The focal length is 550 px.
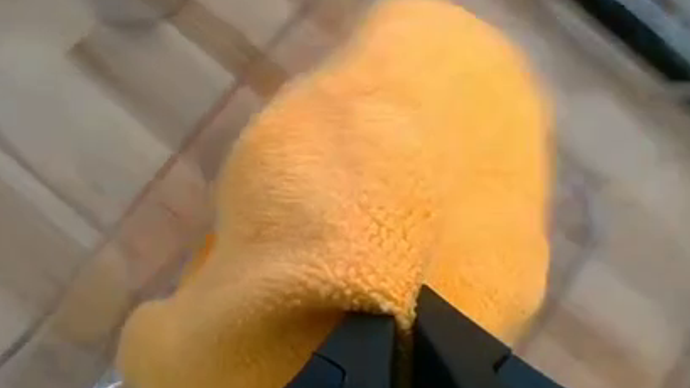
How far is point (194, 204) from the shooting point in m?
0.241

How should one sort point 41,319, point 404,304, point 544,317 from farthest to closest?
point 544,317, point 41,319, point 404,304

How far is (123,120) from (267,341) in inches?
6.79

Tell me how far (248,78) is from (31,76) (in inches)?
3.69

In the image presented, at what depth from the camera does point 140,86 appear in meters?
0.246

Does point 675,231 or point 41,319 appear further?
point 675,231

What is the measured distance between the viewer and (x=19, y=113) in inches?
9.39

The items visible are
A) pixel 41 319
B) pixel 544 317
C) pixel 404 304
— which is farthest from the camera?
pixel 544 317

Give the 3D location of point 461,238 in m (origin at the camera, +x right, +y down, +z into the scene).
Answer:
(0.027, 0.011, 0.129)

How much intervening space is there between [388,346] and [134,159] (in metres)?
0.195

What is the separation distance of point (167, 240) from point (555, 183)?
0.591ft

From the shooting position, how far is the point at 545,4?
27.1cm

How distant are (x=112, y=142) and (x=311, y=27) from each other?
0.103 meters

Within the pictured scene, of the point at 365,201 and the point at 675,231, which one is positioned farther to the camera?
the point at 675,231

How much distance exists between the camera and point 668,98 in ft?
0.894

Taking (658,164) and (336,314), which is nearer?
(336,314)

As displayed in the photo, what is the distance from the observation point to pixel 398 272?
0.318 feet

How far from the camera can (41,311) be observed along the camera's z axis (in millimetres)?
228

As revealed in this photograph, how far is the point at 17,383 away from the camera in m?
0.222

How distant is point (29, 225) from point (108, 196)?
0.034 m

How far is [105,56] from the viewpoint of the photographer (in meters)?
0.246

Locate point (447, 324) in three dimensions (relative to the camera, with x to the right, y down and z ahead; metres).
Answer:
(0.016, 0.020, 0.085)

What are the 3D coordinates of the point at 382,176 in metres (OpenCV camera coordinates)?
(0.008, -0.004, 0.113)
